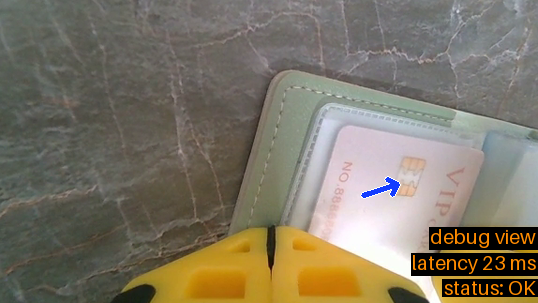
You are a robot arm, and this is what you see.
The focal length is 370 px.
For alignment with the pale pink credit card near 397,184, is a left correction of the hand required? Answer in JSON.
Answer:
{"value": false}
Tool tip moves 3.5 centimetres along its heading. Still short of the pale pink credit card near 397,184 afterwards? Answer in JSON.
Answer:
{"value": false}
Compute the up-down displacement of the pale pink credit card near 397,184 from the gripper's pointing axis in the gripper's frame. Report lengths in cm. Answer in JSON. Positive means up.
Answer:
{"up_cm": 0.9}
